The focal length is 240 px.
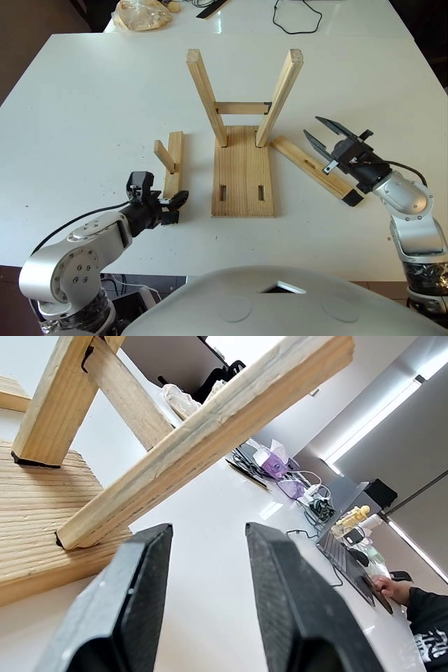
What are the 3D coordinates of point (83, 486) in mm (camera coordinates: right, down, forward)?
(-131, -16, 221)

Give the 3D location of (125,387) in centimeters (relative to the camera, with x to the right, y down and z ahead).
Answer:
(-6.7, -8.0, 16.7)

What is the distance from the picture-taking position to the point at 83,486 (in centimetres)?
22.3

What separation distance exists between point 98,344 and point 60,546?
0.150 m

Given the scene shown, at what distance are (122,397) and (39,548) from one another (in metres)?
0.116

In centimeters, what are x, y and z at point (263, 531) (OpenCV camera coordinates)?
(1.4, 1.0, 8.6)

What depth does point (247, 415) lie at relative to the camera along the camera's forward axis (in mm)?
122

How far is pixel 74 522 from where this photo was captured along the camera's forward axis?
0.533 feet

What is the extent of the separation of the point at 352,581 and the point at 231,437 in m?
0.753

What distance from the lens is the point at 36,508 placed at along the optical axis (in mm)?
173

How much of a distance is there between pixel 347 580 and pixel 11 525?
2.560 feet

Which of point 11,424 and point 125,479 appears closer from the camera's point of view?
point 125,479

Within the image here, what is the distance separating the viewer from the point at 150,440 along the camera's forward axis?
0.157 meters

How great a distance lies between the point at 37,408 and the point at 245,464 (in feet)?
2.234

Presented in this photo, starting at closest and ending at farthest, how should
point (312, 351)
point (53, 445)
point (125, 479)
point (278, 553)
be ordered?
1. point (278, 553)
2. point (312, 351)
3. point (125, 479)
4. point (53, 445)

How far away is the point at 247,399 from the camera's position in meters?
0.119

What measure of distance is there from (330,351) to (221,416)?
0.055 meters

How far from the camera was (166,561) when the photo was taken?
9.4 centimetres

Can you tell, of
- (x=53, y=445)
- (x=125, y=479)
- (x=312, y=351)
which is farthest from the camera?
(x=53, y=445)

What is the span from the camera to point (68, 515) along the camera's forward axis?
187 millimetres

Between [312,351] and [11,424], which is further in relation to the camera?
[11,424]

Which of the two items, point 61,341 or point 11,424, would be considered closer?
point 61,341

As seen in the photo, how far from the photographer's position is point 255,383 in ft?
0.385
